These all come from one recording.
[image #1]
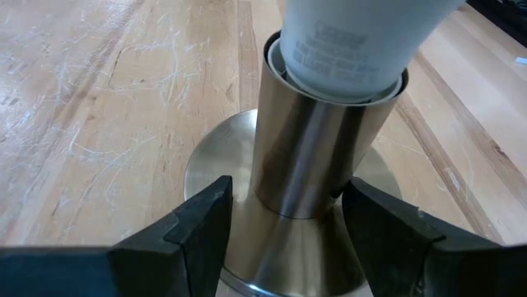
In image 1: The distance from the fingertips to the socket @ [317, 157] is 0.036 meters.
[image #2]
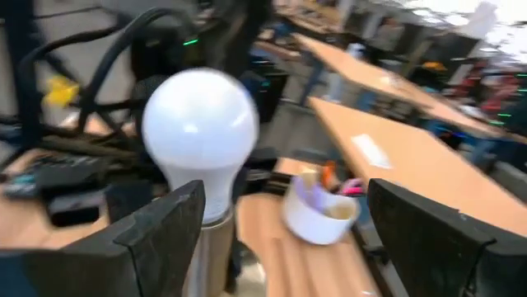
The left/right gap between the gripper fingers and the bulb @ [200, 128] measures 0.039 meters to the left.
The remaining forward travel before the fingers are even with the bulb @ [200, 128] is 0.024 meters.
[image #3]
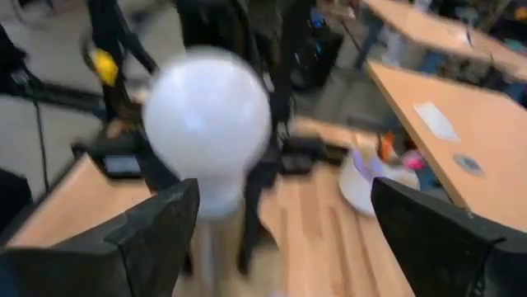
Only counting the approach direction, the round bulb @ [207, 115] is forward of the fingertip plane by 0.013 meters.
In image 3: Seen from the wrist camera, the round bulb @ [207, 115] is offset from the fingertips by 0.032 meters to the left.
